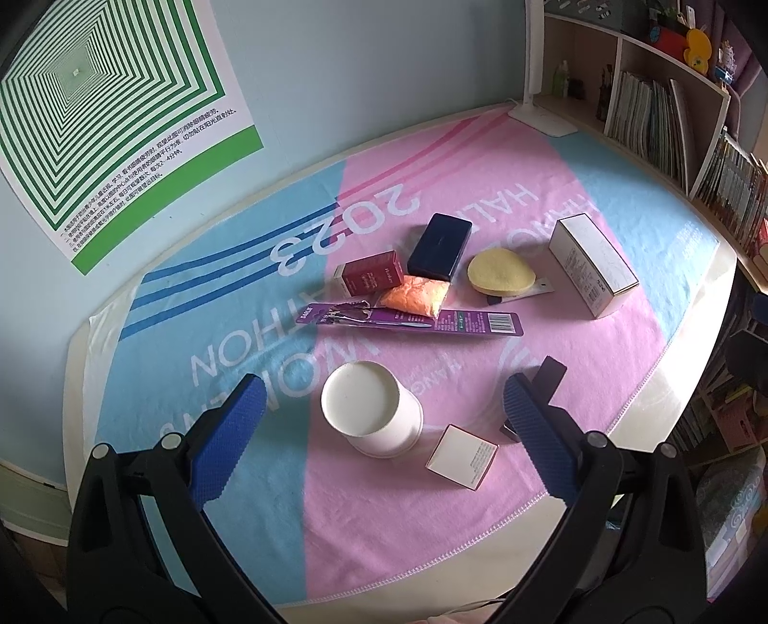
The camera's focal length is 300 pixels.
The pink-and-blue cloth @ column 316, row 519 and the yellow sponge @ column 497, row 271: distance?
~305 millimetres
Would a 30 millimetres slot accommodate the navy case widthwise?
no
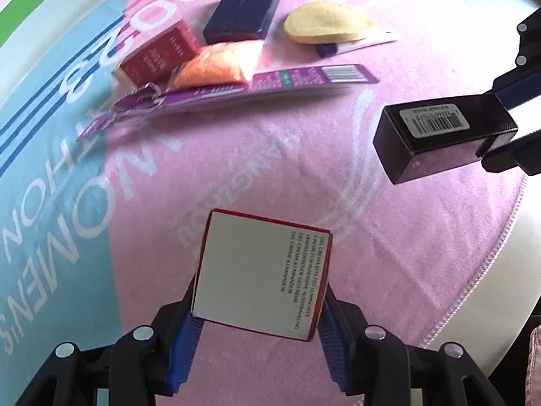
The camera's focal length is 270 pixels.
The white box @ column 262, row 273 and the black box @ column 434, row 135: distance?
~82 millimetres
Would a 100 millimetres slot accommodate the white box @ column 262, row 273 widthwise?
yes
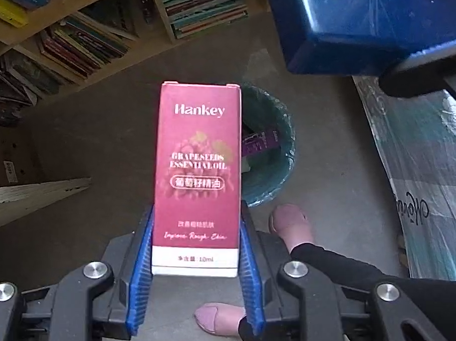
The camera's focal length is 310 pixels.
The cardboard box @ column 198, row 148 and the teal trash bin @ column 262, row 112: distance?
~544 millimetres
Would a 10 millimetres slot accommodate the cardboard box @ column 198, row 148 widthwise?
no
